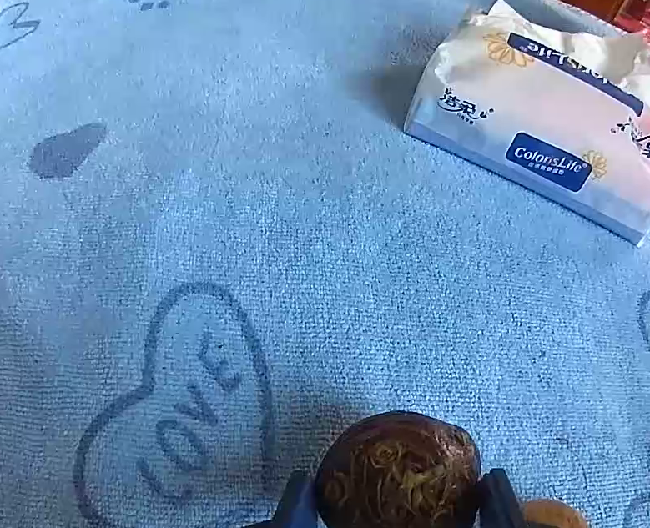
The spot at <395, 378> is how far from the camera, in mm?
157 mm or so.
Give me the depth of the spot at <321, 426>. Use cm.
It's roughly 14.3 cm from the lens.
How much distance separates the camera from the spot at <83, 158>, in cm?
Approximately 18.9 cm.
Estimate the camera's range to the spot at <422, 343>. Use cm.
It's roughly 16.6 cm from the lens.
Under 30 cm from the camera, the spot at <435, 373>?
yes
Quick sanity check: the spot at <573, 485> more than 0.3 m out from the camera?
no
